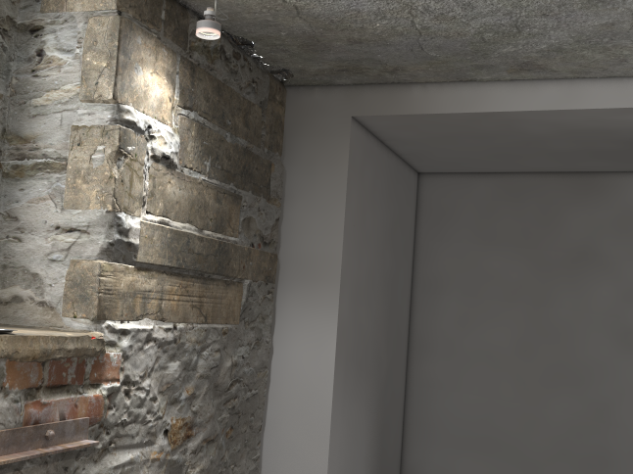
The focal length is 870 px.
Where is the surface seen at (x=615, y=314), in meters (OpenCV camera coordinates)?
(1.54, 0.40, 4.55)

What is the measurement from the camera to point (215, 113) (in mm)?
3065

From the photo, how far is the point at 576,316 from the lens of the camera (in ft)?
15.1

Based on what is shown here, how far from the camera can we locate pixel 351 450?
386cm

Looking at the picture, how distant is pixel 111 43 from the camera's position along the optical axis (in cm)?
246

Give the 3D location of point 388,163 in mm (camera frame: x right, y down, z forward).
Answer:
(354, -365, 4306)

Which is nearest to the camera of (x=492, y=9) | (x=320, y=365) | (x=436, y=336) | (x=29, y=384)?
(x=29, y=384)

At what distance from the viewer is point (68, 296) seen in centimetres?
244

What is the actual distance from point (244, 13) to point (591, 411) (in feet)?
9.39

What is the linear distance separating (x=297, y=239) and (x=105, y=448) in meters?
1.47

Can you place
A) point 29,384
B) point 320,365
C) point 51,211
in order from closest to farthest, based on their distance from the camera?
1. point 29,384
2. point 51,211
3. point 320,365

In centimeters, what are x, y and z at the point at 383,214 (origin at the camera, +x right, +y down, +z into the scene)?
(33, -11, 425)

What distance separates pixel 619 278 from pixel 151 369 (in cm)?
281

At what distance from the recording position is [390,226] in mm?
4390

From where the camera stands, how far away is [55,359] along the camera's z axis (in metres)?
2.19

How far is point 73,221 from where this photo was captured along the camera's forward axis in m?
2.46

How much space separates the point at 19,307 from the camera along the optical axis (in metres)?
2.48

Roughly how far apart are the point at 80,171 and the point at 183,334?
2.27 ft

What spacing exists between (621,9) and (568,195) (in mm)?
2125

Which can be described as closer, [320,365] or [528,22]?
[528,22]

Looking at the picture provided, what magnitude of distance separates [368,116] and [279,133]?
0.38m

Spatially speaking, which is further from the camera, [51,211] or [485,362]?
[485,362]

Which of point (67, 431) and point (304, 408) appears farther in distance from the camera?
point (304, 408)
